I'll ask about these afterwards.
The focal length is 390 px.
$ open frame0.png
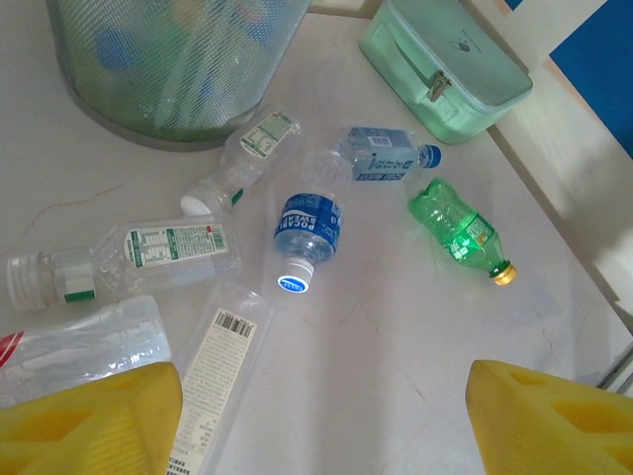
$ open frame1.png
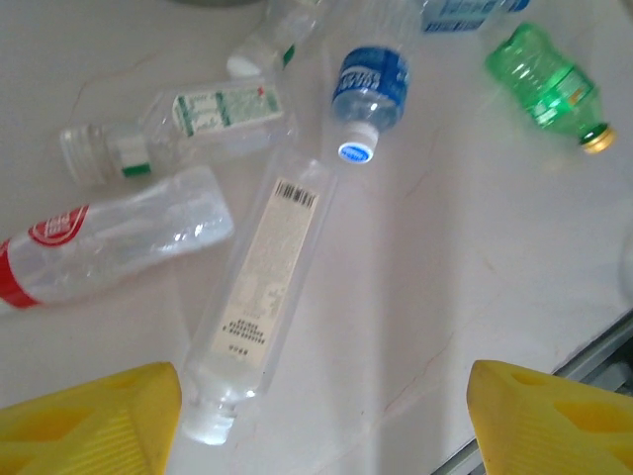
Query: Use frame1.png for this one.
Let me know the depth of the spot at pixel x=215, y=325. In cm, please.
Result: 24.3 cm
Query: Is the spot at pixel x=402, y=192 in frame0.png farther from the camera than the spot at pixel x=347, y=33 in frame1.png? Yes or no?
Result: yes
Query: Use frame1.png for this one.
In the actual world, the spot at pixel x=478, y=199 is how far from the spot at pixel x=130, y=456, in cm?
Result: 38.7 cm
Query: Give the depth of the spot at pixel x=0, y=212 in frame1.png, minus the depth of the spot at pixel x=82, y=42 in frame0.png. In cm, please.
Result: -4.5 cm
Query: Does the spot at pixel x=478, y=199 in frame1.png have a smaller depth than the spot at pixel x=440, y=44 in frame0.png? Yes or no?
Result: yes
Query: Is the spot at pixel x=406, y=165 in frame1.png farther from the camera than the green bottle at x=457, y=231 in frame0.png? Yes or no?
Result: no
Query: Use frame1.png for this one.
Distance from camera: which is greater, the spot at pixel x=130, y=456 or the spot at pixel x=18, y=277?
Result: the spot at pixel x=18, y=277
